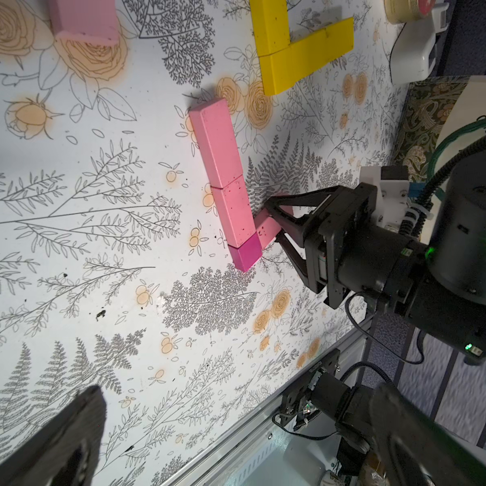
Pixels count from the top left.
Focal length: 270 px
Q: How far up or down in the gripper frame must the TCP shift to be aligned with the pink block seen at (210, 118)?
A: Up: 72 mm.
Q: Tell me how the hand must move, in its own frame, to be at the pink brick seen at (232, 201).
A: Left: 2 mm; up: 8 mm; forward: 169 mm.
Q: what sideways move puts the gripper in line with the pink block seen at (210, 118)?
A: Left: 18 mm.
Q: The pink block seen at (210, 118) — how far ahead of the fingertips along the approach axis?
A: 160 mm.
